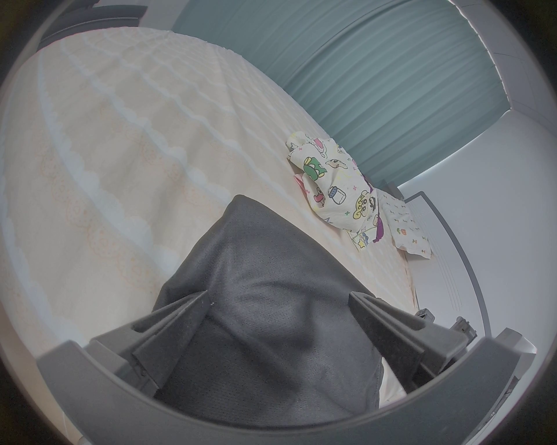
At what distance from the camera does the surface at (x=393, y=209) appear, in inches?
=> 40.5 inches.
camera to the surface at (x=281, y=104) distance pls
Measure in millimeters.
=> 518 millimeters.
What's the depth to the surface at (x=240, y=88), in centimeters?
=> 31.2 centimeters.
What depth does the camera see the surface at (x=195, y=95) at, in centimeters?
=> 17.6 centimeters.
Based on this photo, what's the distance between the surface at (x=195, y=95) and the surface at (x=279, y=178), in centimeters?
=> 19.8 centimeters.
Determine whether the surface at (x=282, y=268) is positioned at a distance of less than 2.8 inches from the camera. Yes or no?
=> No.
